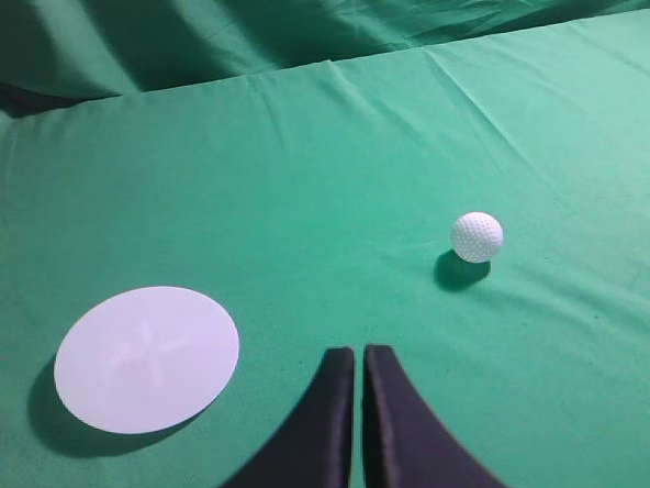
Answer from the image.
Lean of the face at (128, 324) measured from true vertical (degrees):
79°
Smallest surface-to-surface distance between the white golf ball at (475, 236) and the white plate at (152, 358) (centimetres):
17.5 cm
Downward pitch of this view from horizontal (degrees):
43°
